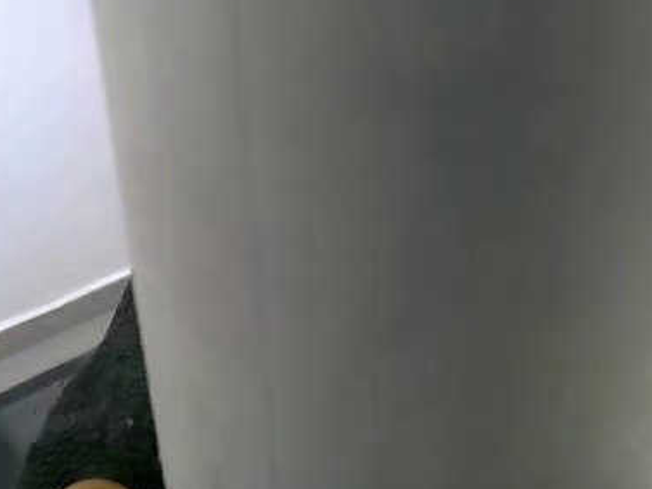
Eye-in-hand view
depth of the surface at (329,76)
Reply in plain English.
Roughly 5 cm.
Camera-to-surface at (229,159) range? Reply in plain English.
It's roughly 5 cm from the lens.
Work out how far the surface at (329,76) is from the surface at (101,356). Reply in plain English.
Straight line: 5 cm.
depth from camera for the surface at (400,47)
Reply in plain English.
The depth is 5 cm.
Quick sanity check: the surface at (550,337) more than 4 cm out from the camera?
Yes
